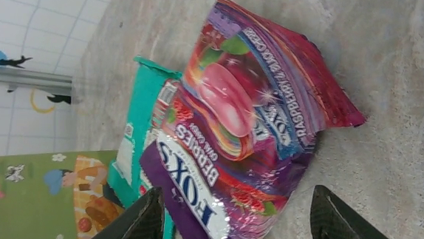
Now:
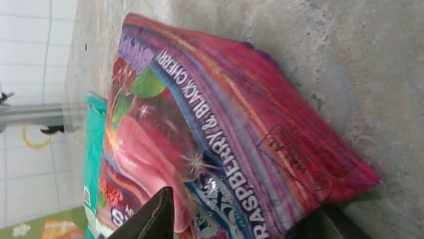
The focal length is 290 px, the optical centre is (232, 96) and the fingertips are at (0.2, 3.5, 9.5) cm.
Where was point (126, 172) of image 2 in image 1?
[204, 99]
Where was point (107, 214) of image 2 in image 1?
[173, 127]
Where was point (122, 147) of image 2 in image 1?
[206, 82]
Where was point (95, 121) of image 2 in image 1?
[146, 74]
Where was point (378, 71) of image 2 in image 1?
[353, 42]
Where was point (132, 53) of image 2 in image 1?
[221, 23]
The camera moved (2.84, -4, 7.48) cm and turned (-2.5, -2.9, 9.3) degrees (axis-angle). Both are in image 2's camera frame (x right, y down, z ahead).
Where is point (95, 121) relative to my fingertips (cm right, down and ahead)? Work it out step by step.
In image 1: (146, 74)
Lens distortion: small
Corrected for the turn = (146, 74) rotated by (2.5, 2.9, -9.3) degrees = (158, 75)
Parallax in x = 158 - 95 = 63 px
Pixels from centre = 158 - 232 = -74 px
Depth = (focal length × move right - pixels from centre × move ahead) / parallax = (290 × 2.84 - (-74) × 7.48) / 63 = (823.6 - (-553.52)) / 63 = 1377.12 / 63 = 21.9 cm
Right of the camera = (x - centre x) × depth / focal length = (95 - 232) × 21.9 / 290 = -10.3 cm
Down from the camera = (y - centre y) × depth / focal length = (121 - 96) × 21.9 / 290 = 1.9 cm
Offset = (right, down, depth) - fingertips = (-10.3, 1.9, 21.9) - (0.2, 3.5, 9.5) = (-10.5, -1.6, 12.4) cm
Between the fingers? no
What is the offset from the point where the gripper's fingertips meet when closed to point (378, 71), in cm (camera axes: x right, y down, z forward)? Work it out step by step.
In image 1: (353, 42)
Lens distortion: small
Corrected for the turn = (353, 42) rotated by (2.5, 2.9, -9.3) degrees = (360, 7)
Parallax in y = 7 - 71 = -64 px
Pixels from centre = 7 - 96 = -89 px
Depth = (focal length × move down - pixels from centre × move ahead) / parallax = (290 × (-4) - (-89) × 7.48) / (-64) = (-1160 - (-665.72)) / (-64) = -494.28 / (-64) = 7.7 cm
Right of the camera = (x - centre x) × depth / focal length = (378 - 232) × 7.7 / 290 = 3.9 cm
Down from the camera = (y - centre y) × depth / focal length = (71 - 96) × 7.7 / 290 = -0.7 cm
Offset = (right, down, depth) - fingertips = (3.9, -0.7, 7.7) - (0.2, 3.5, 9.5) = (3.7, -4.2, -1.8) cm
Between the fingers? no
